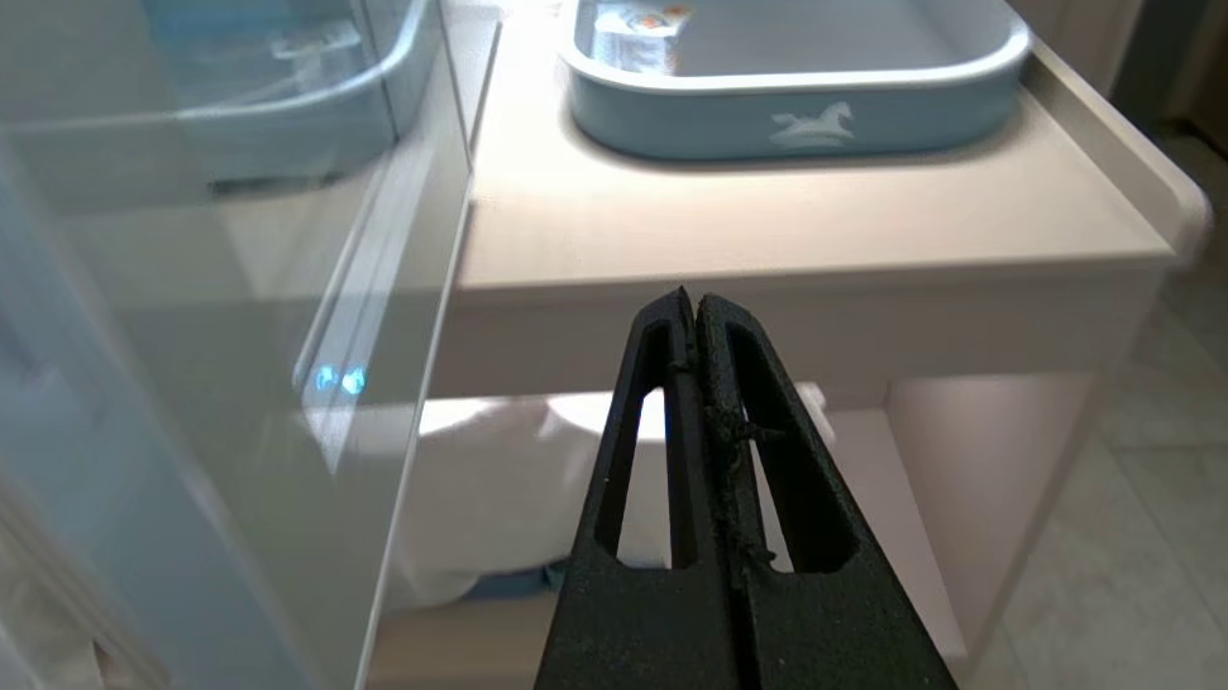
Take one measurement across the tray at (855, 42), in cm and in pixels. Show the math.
Actual size ≈ 33.3 cm
Edge pixels: (562, 56), (1029, 34)
Size in the image = √((1029 − 562)² + (56 − 34)²) = 468 px
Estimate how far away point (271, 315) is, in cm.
21.7
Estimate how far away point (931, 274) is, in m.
0.484
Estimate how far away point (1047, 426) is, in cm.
63.1
